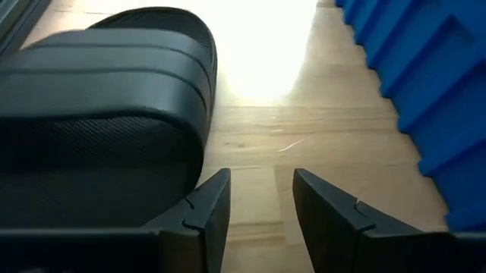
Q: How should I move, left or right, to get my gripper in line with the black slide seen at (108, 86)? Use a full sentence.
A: To grasp the black slide seen at (108, 86), the jaws have to slide left.
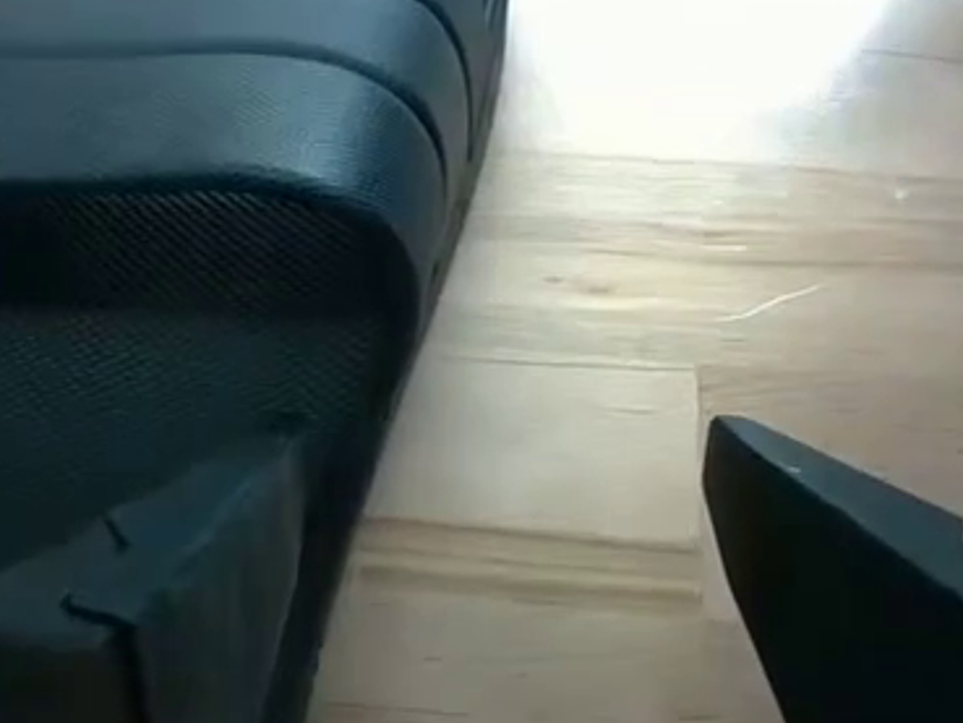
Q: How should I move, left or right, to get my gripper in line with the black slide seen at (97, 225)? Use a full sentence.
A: To grasp the black slide seen at (97, 225), the jaws have to slide left.
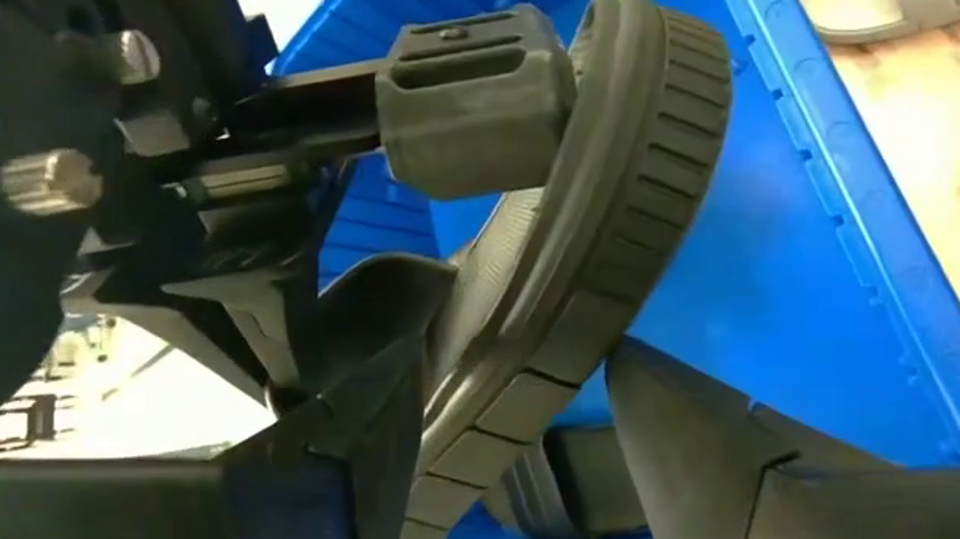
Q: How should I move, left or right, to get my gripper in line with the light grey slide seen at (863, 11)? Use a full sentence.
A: To grasp the light grey slide seen at (863, 11), the jaws have to slide right.
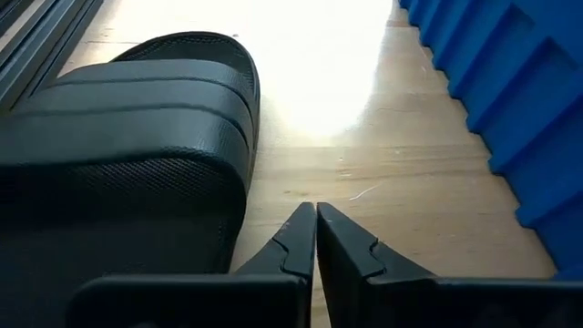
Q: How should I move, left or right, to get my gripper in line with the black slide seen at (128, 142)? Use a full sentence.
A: To grasp the black slide seen at (128, 142), the jaws have to slide left.
